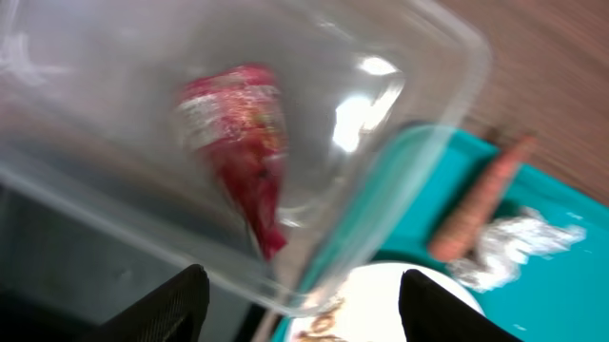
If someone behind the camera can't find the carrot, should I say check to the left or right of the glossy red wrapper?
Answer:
Right.
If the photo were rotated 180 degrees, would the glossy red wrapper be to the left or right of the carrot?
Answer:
Right.
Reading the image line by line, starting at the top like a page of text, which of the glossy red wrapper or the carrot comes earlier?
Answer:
The glossy red wrapper.
